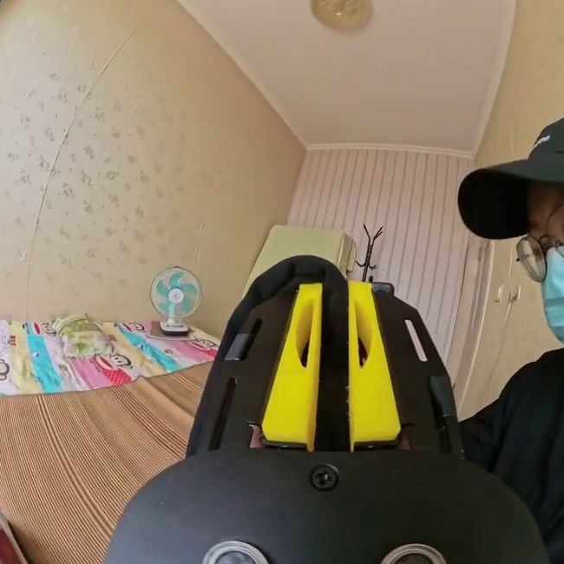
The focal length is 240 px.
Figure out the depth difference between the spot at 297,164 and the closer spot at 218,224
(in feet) Just about 2.3ft.
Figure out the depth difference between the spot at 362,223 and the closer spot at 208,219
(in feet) Just about 1.5ft.
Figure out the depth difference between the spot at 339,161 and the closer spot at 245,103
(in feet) Just about 2.4ft.
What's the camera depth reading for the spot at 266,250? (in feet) Somewhere near 8.9ft.
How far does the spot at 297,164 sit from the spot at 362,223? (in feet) Looks like 3.8ft.
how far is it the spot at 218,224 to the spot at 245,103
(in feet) About 4.0ft apart.
